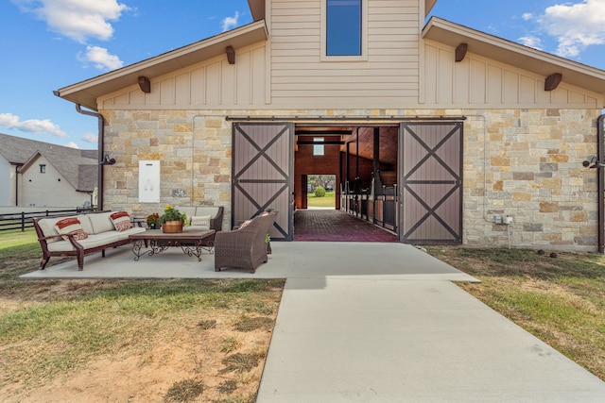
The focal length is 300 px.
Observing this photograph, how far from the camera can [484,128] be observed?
643 centimetres

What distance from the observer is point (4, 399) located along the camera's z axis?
1613mm

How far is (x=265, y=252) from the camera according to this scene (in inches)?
181

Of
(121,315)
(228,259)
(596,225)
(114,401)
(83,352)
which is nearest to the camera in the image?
(114,401)

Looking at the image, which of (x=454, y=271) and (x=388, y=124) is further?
(x=388, y=124)

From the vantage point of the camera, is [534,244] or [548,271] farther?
[534,244]

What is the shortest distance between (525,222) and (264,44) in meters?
6.86

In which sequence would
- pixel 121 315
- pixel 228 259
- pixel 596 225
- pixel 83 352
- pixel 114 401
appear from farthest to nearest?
pixel 596 225, pixel 228 259, pixel 121 315, pixel 83 352, pixel 114 401

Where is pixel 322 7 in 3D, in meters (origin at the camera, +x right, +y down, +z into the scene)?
(0.45, -4.32, 6.56)

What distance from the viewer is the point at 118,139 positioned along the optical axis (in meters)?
6.65

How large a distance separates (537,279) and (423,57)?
4892mm

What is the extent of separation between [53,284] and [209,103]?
4.49m

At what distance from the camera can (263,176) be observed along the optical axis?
6.70m

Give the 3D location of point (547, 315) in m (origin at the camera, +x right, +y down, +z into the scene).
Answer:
(2.28, 1.07, 2.75)

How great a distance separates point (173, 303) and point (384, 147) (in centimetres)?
1031

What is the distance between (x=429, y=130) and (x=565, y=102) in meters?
2.82

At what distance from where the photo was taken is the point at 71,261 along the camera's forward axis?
15.8ft

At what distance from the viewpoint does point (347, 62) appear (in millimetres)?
6555

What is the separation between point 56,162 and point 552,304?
28001 mm

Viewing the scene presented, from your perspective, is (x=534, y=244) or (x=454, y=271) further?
(x=534, y=244)

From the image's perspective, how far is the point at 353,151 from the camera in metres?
15.0

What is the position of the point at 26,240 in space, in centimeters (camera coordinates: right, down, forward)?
(-724, 102, 777)

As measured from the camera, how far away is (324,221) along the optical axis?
11.0 meters
